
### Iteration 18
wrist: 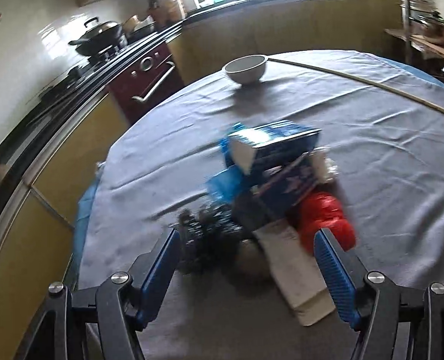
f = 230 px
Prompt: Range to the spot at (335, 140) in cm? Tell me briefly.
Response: Close to 32.7 centimetres.

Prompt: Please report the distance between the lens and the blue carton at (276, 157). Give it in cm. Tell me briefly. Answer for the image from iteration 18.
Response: Maybe 23.7 centimetres.

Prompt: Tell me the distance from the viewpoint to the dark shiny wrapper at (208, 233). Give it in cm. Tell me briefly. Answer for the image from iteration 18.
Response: Depth: 23.3 centimetres.


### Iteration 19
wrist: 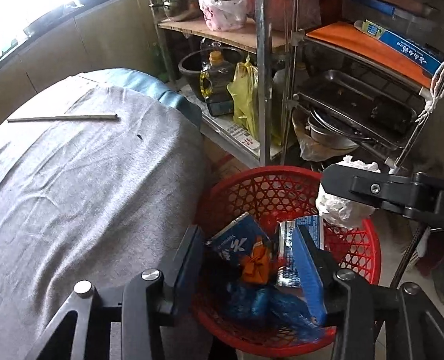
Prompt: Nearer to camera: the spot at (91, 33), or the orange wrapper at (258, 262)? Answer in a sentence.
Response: The nearer one is the orange wrapper at (258, 262).

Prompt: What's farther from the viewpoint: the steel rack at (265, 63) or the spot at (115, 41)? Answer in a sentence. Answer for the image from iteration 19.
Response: The farther one is the spot at (115, 41).

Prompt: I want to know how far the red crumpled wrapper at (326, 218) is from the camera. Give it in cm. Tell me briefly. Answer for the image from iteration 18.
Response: Around 20.3 centimetres.

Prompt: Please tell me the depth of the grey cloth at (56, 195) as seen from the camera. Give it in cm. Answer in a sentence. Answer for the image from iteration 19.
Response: It's about 27.1 centimetres away.

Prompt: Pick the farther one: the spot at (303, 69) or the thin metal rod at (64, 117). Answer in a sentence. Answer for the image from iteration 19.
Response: The spot at (303, 69), it's more distant.

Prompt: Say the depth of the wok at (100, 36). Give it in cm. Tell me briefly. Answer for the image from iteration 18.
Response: 88.6 centimetres, roughly.

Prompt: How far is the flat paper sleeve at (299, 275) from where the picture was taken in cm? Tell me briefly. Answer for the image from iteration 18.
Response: 20.0 centimetres from the camera.

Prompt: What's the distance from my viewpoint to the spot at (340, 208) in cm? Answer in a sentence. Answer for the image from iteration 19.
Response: It's about 13.1 centimetres away.

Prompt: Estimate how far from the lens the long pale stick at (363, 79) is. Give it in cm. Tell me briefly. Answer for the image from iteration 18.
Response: 41.2 centimetres or so.

